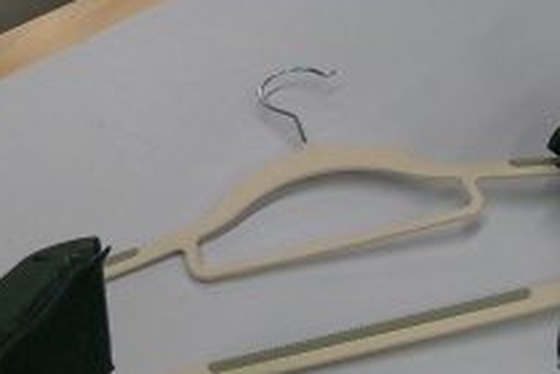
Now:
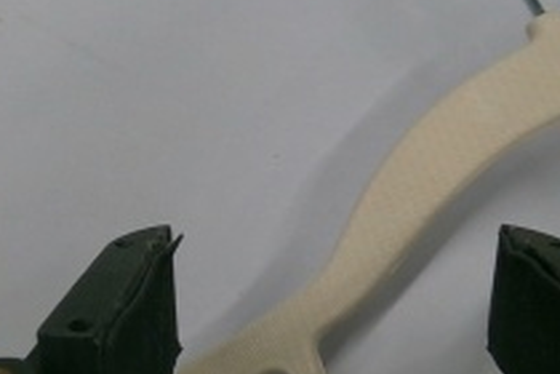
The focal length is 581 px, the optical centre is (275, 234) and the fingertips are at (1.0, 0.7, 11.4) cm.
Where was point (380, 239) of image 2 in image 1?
[229, 208]
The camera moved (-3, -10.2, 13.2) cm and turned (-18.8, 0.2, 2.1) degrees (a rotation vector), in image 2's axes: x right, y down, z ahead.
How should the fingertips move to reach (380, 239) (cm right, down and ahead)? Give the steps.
Match in image 1: (229, 208)
Lens distortion: small
With the camera's turn undone = (229, 208) rotated by (18.8, -0.2, -2.1) degrees = (219, 9)
Disparity in y = 9 - 239 = -230 px
Pixels from centre = 9 - 234 = -225 px
Depth = (focal length × move down - pixels from centre × move ahead) / disparity = (581 × (-10.2) - (-225) × 13.2) / (-230) = (-5926.2 - (-2970)) / (-230) = -2956.2 / (-230) = 12.9 cm
Right of the camera = (x - centre x) × depth / focal length = (380 - 275) × 12.9 / 581 = 2.3 cm
Down from the camera = (y - centre y) × depth / focal length = (239 - 234) × 12.9 / 581 = 0.1 cm
Offset = (right, down, depth) - fingertips = (2.3, 0.1, 12.9) - (1.0, 0.7, 11.4) = (1.3, -0.6, 1.5) cm
If I closed now, would that point be between the fingertips? no
